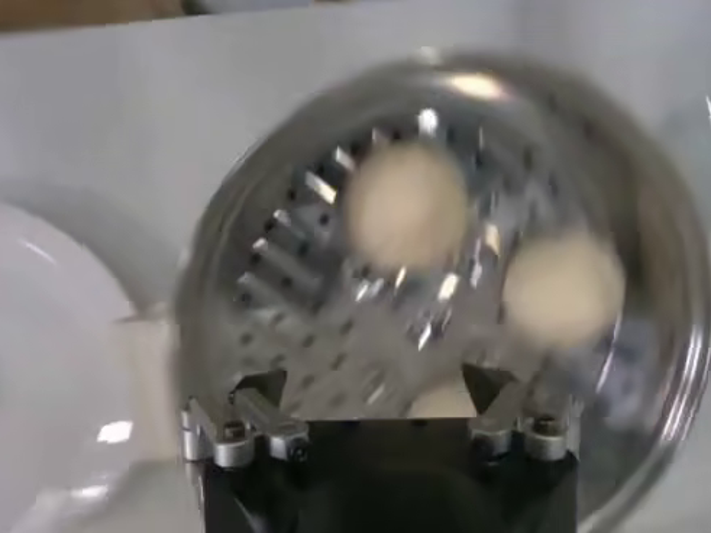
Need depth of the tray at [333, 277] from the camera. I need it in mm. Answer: Estimated at 306 mm.
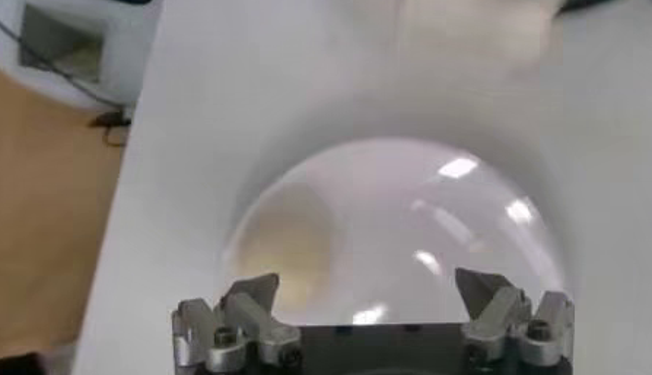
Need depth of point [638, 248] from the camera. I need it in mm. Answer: Estimated at 438 mm.
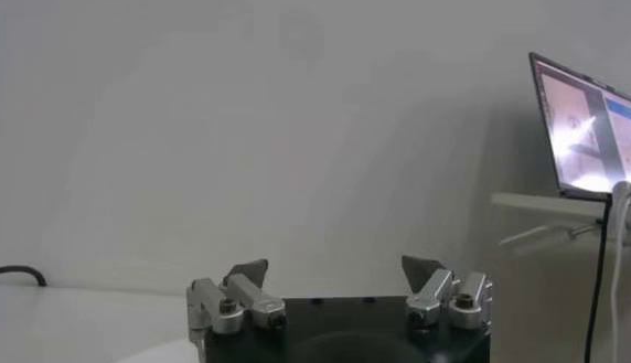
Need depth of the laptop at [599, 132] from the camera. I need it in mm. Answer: Estimated at 617 mm.
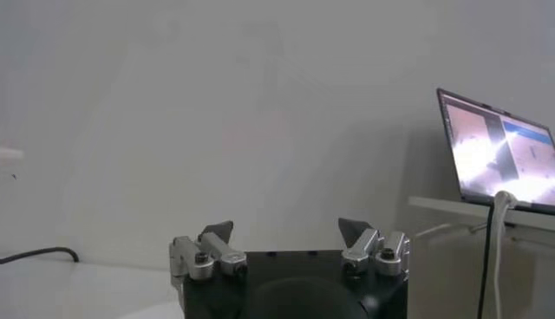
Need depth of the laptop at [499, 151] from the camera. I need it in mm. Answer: Estimated at 631 mm.
